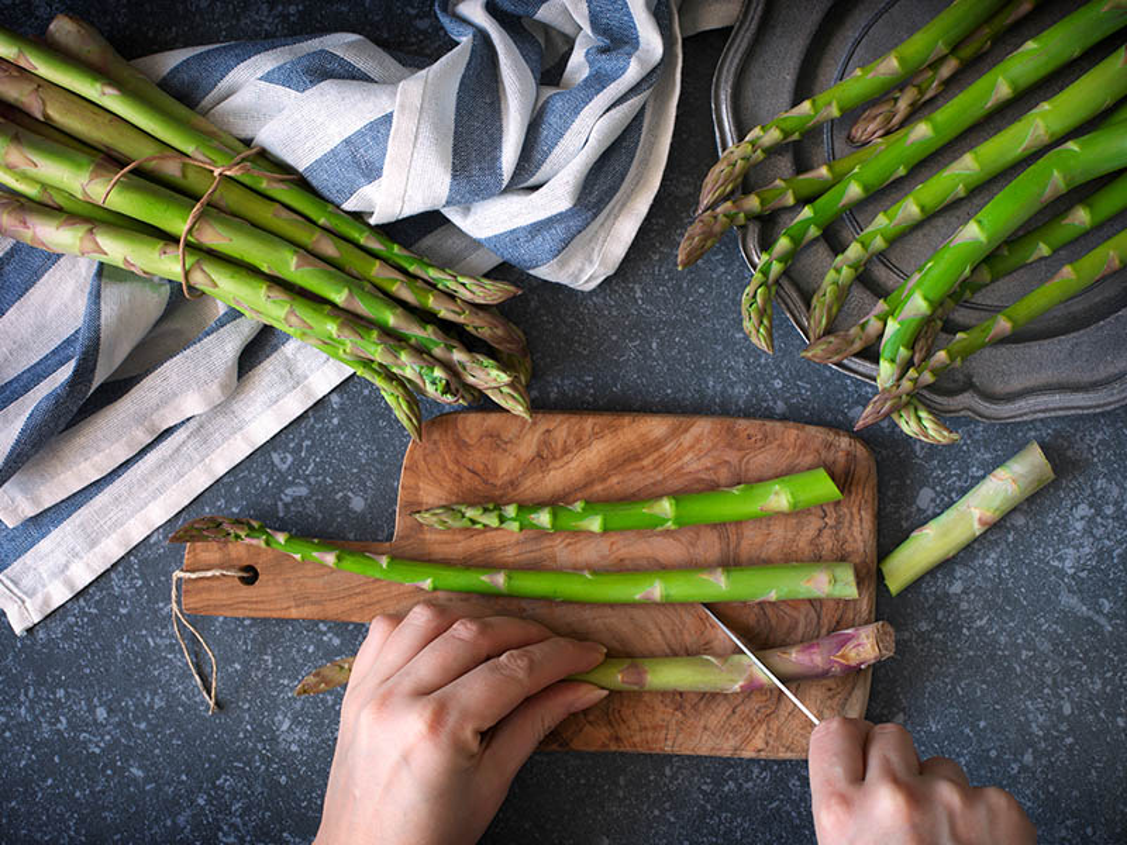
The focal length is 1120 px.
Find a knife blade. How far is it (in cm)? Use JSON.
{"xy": [761, 665], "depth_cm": 42.5}
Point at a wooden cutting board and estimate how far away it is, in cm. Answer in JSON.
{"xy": [623, 631], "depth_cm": 44.1}
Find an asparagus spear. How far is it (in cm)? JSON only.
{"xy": [543, 579], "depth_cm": 43.3}
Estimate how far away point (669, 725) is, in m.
0.439
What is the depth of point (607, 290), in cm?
44.9
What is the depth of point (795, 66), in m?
0.426
